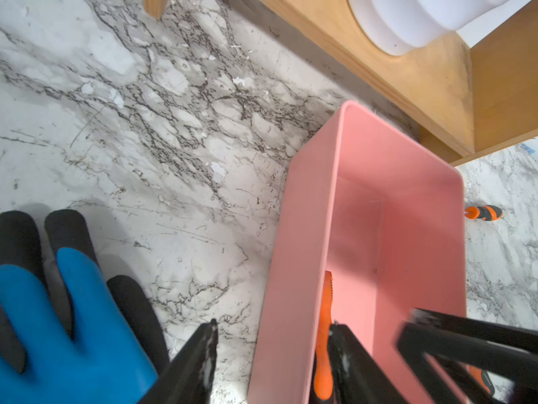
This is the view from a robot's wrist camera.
The pink box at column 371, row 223 is positioned to the gripper's right.
The fingertips would draw even with the pink box after a forward move of 15.9 cm.
